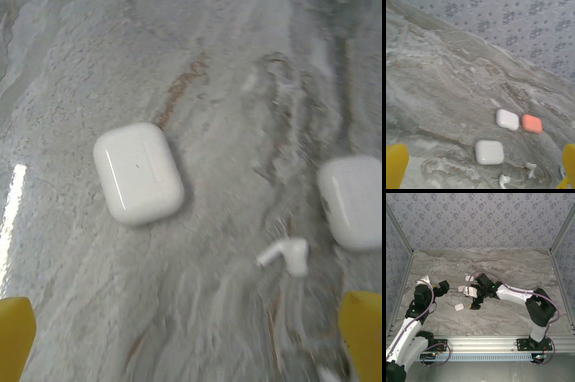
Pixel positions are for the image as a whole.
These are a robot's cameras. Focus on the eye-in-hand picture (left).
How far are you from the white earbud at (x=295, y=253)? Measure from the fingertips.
4.2 inches in a straight line.

